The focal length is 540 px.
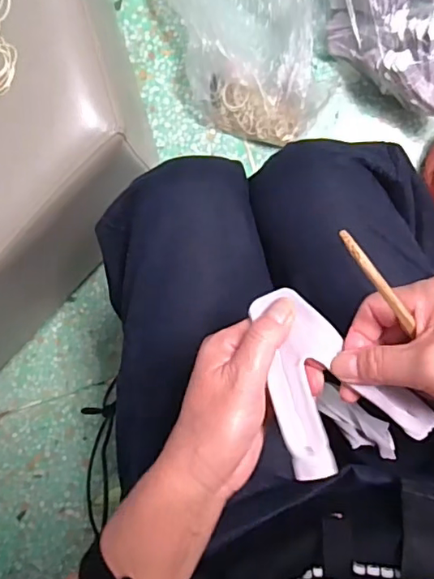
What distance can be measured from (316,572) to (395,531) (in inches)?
2.19

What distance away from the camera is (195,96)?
846 millimetres

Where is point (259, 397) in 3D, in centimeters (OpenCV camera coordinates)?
(2.5, 6.3, 32.3)

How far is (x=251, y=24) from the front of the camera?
85.5 cm

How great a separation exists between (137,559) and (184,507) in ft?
0.12

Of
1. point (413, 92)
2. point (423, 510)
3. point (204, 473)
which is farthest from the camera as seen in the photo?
point (413, 92)

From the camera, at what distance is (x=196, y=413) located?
318 millimetres

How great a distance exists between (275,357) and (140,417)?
0.17 meters

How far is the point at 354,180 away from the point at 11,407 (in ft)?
2.33

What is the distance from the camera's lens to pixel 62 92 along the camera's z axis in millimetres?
543

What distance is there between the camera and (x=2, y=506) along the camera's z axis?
905 mm

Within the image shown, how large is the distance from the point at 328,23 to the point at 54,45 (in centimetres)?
50.5

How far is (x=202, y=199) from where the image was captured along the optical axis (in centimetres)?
43.8

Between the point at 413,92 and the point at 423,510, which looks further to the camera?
the point at 413,92

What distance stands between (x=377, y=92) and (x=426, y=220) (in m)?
0.46

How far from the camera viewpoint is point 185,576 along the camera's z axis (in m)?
0.34

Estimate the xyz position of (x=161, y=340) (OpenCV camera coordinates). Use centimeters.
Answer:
(-4.4, 3.9, 43.4)

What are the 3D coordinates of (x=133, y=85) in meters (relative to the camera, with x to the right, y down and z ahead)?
(-0.123, -0.302, 0.772)

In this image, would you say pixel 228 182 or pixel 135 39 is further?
pixel 135 39

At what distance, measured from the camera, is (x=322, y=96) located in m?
0.82

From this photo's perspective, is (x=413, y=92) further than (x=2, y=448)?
No

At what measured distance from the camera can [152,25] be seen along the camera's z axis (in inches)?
35.35

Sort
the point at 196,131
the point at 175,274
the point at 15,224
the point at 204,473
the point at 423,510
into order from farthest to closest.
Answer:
1. the point at 196,131
2. the point at 15,224
3. the point at 175,274
4. the point at 423,510
5. the point at 204,473
